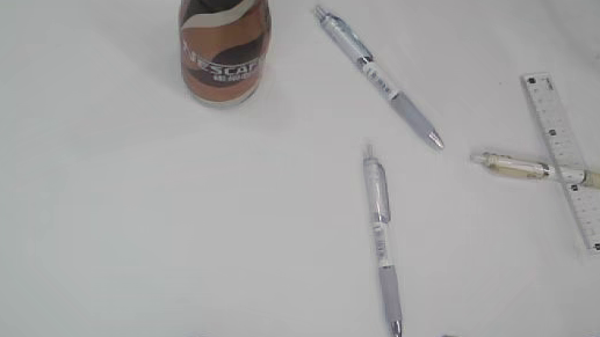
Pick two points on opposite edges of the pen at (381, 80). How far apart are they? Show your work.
Real span: about 14.9 cm
Edge pixels: (317, 6), (440, 148)
Span in the image = sqrt((440 - 317)^2 + (148 - 6)^2) = 188 px
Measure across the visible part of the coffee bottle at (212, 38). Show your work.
Real span: about 5.4 cm
Edge pixels: (180, 38), (269, 38)
Span in the image = 269 - 180 = 89 px
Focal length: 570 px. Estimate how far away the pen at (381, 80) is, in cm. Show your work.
Depth = focal length * real span / span in the image = 570 * 14.9 / 188 = 45.2 cm
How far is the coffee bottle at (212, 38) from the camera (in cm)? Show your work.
Depth = focal length * real span / span in the image = 570 * 5.4 / 89 = 34.6 cm
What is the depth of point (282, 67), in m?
0.438
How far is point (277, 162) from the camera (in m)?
0.420
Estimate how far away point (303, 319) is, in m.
0.400
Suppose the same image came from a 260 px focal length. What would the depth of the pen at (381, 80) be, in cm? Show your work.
Depth = focal length * real span / span in the image = 260 * 14.9 / 188 = 20.6 cm
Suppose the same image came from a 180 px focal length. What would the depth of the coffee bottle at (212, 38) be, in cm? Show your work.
Depth = focal length * real span / span in the image = 180 * 5.4 / 89 = 10.9 cm
